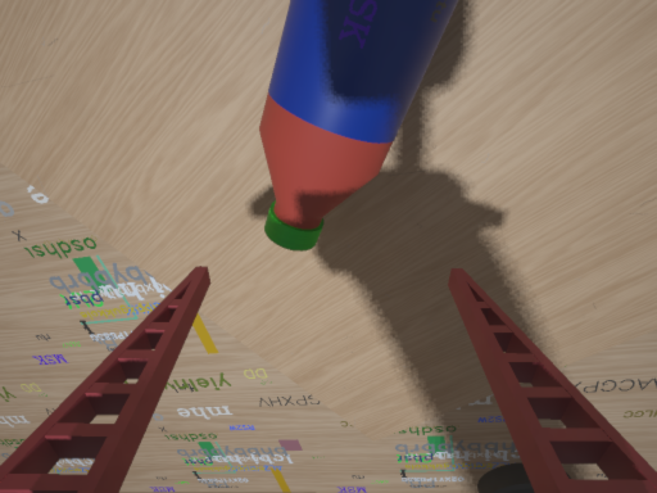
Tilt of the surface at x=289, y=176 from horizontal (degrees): 33 degrees
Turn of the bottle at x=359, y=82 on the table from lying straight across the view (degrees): 71 degrees
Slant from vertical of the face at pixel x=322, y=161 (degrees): 85 degrees
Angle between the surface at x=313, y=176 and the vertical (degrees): 64 degrees
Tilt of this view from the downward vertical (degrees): 33 degrees
